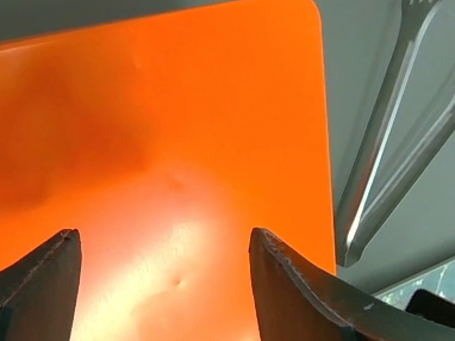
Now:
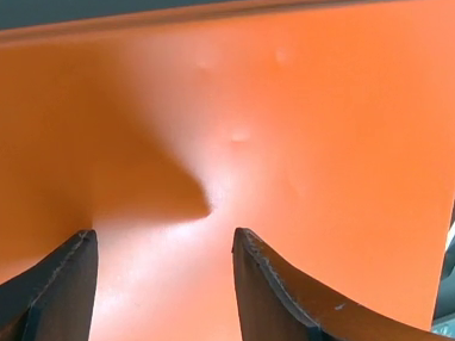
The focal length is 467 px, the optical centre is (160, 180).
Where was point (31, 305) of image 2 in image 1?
on the gripper
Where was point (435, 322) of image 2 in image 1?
hidden
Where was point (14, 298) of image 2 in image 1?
on the gripper
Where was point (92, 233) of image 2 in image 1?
on the gripper
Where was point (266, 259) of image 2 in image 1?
on the gripper
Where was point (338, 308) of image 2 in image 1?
on the gripper
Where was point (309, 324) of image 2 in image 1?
on the gripper
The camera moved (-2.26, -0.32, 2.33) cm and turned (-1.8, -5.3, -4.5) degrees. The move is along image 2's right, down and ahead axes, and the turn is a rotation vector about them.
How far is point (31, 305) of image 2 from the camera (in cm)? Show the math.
Same point in image 1: it moves with the camera, so can't triangulate
Estimated depth: about 8.7 cm
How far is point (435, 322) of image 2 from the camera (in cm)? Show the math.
Same point in image 1: hidden, so can't triangulate
Estimated depth: about 38.3 cm
